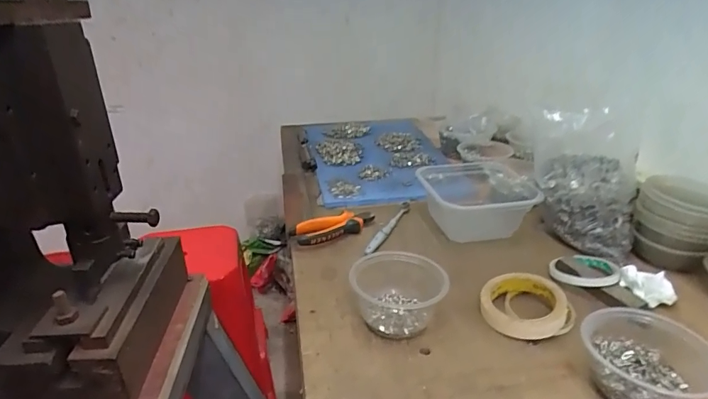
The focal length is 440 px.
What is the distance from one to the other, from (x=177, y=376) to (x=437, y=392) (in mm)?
314

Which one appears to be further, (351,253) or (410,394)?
(351,253)

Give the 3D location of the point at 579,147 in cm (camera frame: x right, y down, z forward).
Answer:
(33.2, -7.7, 64.7)

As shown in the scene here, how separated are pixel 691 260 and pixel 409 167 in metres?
0.525

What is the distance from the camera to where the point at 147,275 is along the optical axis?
0.552 meters

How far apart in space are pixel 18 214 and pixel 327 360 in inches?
13.31

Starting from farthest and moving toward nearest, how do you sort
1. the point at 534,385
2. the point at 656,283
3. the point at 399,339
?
the point at 656,283 > the point at 399,339 > the point at 534,385

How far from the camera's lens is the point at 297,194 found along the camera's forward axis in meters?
0.875

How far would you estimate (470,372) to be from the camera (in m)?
0.474

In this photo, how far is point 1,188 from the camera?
399 mm

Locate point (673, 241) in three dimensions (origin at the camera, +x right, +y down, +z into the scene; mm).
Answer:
(442, 57, 607)

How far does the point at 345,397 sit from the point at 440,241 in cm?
32.6

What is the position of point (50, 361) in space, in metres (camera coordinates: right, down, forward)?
(-0.304, 0.161, 0.439)

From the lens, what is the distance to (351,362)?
48.5 cm

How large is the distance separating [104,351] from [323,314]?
241mm

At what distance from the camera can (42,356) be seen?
439 mm

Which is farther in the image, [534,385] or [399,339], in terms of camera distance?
[399,339]

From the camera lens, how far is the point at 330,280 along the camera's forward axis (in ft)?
2.026

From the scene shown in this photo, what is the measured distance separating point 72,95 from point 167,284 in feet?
0.852

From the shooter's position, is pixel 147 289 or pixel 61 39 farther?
pixel 147 289

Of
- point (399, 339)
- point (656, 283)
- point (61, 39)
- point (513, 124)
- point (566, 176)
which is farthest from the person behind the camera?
point (513, 124)

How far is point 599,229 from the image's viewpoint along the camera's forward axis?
25.65 inches

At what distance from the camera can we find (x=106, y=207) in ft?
1.584
